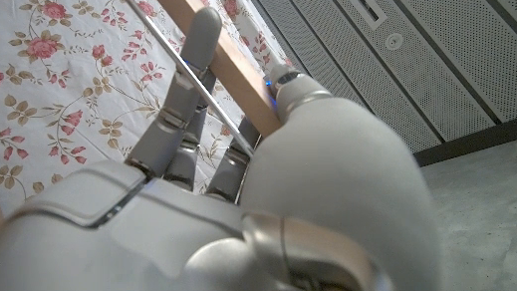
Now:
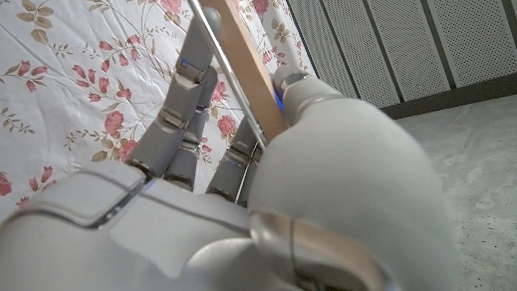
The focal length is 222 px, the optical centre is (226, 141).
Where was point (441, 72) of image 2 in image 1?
[478, 109]
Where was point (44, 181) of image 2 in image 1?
hidden
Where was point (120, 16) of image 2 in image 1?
hidden
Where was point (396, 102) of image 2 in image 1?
[437, 143]
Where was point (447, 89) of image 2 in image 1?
[491, 125]
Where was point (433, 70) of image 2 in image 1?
[469, 108]
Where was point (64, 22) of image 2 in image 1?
[129, 130]
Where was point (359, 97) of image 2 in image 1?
hidden
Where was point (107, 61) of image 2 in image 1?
hidden
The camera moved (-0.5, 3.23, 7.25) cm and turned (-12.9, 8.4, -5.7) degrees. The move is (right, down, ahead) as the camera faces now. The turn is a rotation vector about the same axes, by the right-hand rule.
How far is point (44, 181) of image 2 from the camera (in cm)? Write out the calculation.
Match in image 1: hidden, so can't triangulate
Estimated depth ~ 36.8 cm
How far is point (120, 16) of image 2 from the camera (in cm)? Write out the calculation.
Match in image 1: hidden, so can't triangulate
Estimated depth ~ 44.7 cm
